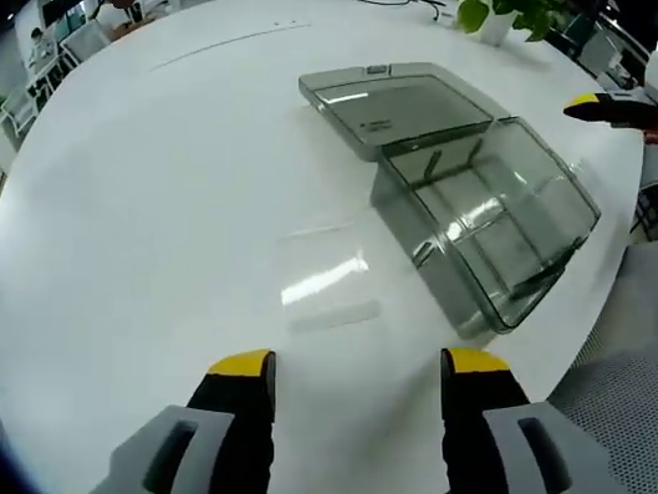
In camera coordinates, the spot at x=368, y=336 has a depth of 13.4 centimeters.
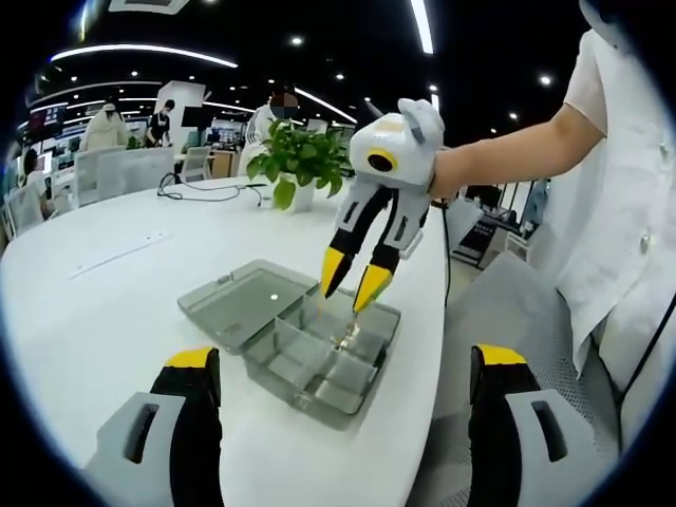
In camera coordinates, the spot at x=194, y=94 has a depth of 315.0 centimeters.
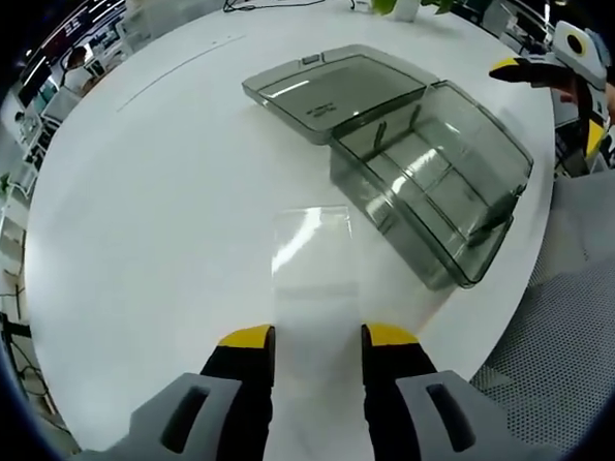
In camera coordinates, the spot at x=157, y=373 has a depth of 10.9 centimeters.
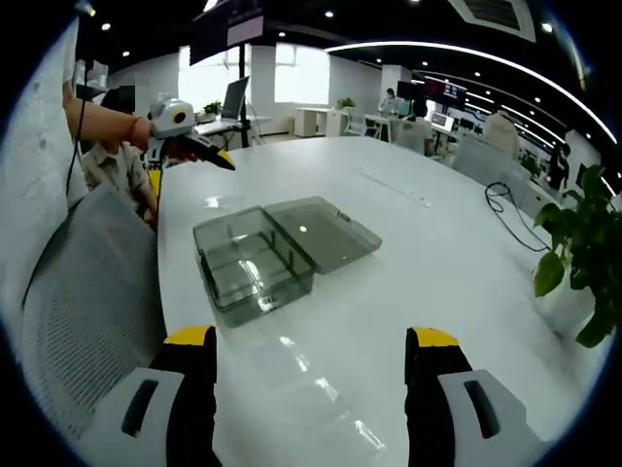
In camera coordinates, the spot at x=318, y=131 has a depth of 452.4 centimeters.
